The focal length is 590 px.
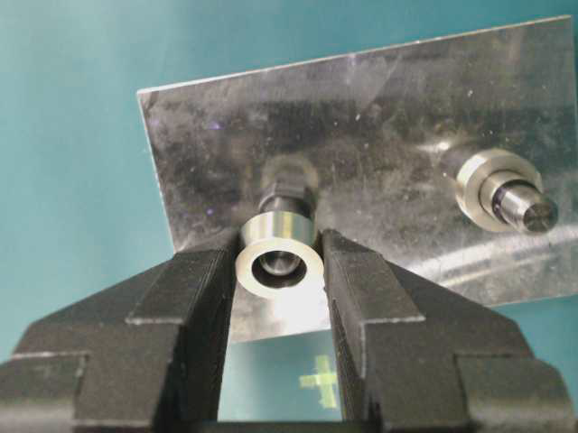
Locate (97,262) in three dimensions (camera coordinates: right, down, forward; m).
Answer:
(-0.080, 0.016, 0.249)

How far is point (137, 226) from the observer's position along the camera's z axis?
24.4 centimetres

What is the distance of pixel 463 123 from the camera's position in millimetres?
204

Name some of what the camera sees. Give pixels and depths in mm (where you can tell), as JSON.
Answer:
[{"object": "shaft", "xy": [285, 200]}, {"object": "metal plate", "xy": [380, 117], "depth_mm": 205}, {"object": "washer", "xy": [278, 254], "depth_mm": 168}]

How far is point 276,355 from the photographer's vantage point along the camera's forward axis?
0.258 metres

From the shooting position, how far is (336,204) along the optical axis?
213 mm

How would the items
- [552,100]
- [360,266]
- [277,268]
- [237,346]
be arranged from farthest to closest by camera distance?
[237,346] > [552,100] > [277,268] > [360,266]

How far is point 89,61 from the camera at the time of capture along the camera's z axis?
0.227 meters

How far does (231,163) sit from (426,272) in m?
0.083

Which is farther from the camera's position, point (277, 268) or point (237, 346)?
point (237, 346)

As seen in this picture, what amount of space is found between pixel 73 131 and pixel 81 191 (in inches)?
0.97

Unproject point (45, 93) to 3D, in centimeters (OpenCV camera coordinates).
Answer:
(-9.5, -5.2, 23.1)

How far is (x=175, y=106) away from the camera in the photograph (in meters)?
0.206

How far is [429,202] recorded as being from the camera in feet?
0.695

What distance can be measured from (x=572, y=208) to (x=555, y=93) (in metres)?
0.042

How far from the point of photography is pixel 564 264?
0.711ft

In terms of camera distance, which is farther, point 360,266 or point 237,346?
point 237,346

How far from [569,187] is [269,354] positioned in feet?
0.453
